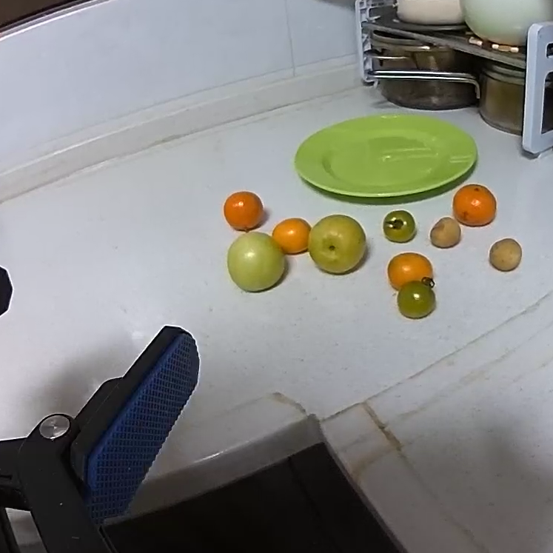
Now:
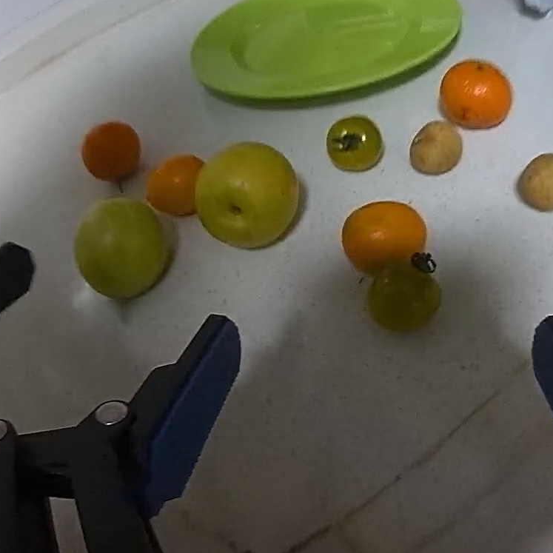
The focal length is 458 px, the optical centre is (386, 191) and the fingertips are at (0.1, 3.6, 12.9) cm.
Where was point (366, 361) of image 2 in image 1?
[390, 330]
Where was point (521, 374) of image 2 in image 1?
[473, 344]
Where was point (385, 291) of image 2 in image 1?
[405, 297]
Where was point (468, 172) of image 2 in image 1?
[463, 248]
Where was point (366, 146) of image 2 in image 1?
[405, 228]
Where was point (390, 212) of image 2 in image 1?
[414, 258]
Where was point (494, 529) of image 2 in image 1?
[447, 413]
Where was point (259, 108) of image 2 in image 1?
[341, 200]
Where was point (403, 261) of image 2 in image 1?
[417, 281]
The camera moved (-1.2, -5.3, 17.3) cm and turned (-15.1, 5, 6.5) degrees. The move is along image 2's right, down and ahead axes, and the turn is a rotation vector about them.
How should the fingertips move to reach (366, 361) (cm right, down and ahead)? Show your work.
Match in image 1: (390, 330)
Lens distortion: small
Corrected for the turn = (390, 330) rotated by (15.1, -5, -6.5) degrees = (359, 207)
Shift in y = 207 - 361 = -154 px
Pixels from centre = 207 - 191 = 16 px
Depth = (focal length × move down - pixels from centre × move ahead) / shift = (458 × (-5.3) - 16 × 17.3) / (-154) = (-2427.4 - 276.8) / (-154) = -2704.2 / (-154) = 17.6 cm
Right of the camera ≈ -0.8 cm
Down from the camera ≈ 6.9 cm
From the fingertips = (right, down, depth) - fingertips = (-0.8, 6.9, 17.6) - (0.1, 3.6, 12.9) = (-0.9, 3.3, 4.7) cm
Is that point where the fingertips would close? no
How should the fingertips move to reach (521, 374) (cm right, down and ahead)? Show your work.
Match in image 1: (473, 344)
Lens distortion: significant, but it mostly cancels in the depth
Corrected for the turn = (473, 344) rotated by (15.1, -5, -6.5) degrees = (438, 209)
Shift in y = 209 - 374 = -165 px
Pixels from centre = 209 - 191 = 18 px
Depth = (focal length × move down - pixels from centre × move ahead) / shift = (458 × (-5.3) - 18 × 17.3) / (-165) = (-2427.4 - 311.4) / (-165) = -2738.8 / (-165) = 16.6 cm
Right of the camera ≈ 5.4 cm
Down from the camera ≈ 7.2 cm
From the fingertips = (right, down, depth) - fingertips = (5.4, 7.2, 16.6) - (0.1, 3.6, 12.9) = (5.3, 3.6, 3.7) cm
Is that point where the fingertips would close? no
